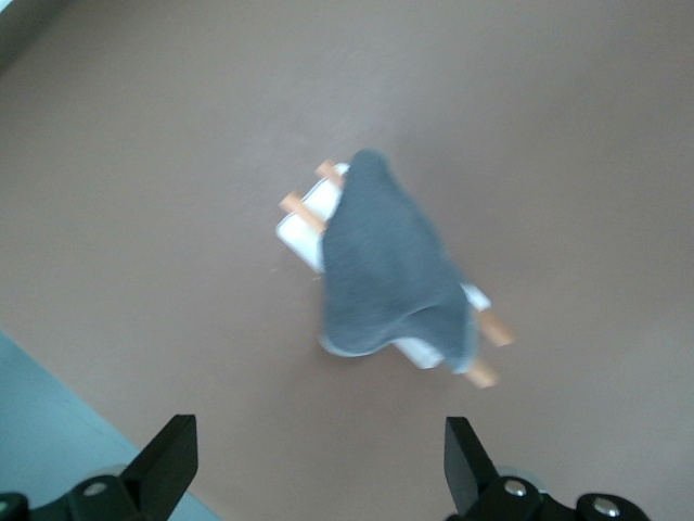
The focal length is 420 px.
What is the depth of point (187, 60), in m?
0.441
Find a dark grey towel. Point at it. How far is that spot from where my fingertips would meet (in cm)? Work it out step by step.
Where the fingertips would meet: pixel (324, 424), depth ≈ 16.4 cm
Dark grey towel: pixel (394, 239), depth ≈ 39.7 cm
Ahead = object depth − fingertip depth = 39.7 − 16.4 = 23.3 cm
Right of the fingertips ≈ 5.2 cm
Down from the fingertips ≈ -8.7 cm
Total distance = √(ahead² + right² + down²) = √(23.3² + 5.2² + (-8.7)²) = 25.4 cm
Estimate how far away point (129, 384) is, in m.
0.473
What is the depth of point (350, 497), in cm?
50.6
